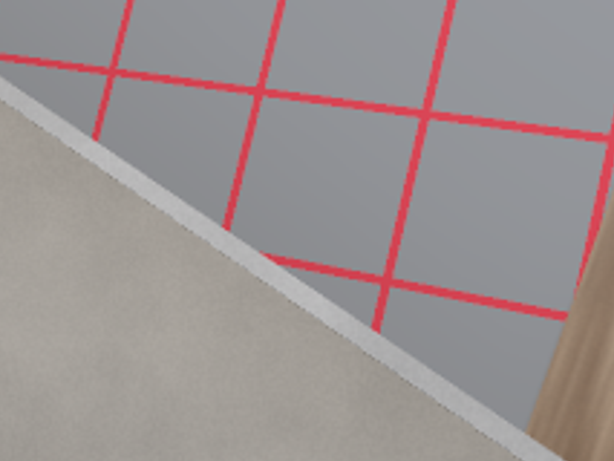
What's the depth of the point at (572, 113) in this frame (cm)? The depth at the point at (572, 113) is 21.5 cm.
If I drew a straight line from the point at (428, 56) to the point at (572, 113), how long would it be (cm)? The point at (428, 56) and the point at (572, 113) are 2.8 cm apart.
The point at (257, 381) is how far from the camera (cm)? From the viewpoint of this photo, the point at (257, 381) is 21.2 cm away.
